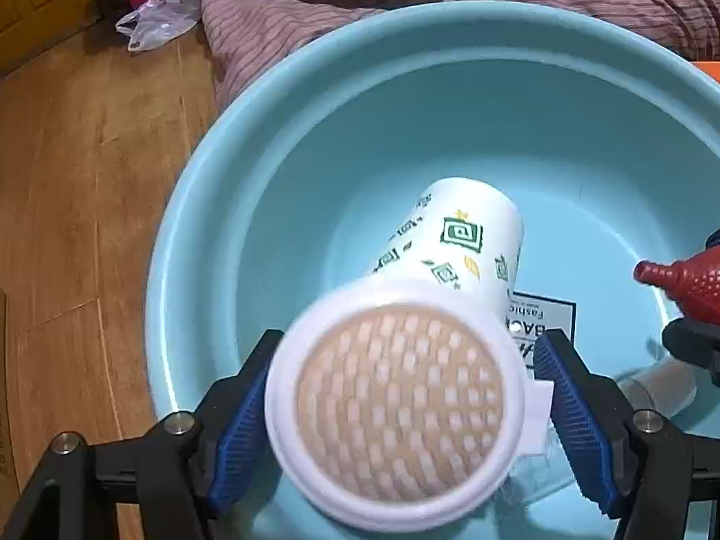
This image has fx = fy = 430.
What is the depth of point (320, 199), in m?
0.18
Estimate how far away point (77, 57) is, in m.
1.28
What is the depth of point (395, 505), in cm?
7.9
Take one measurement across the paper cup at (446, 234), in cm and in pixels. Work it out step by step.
Real span ≈ 4.9 cm
Edges: (402, 220), (518, 259)
Span in the image = √((518 - 402)² + (259 - 220)²) = 122 px
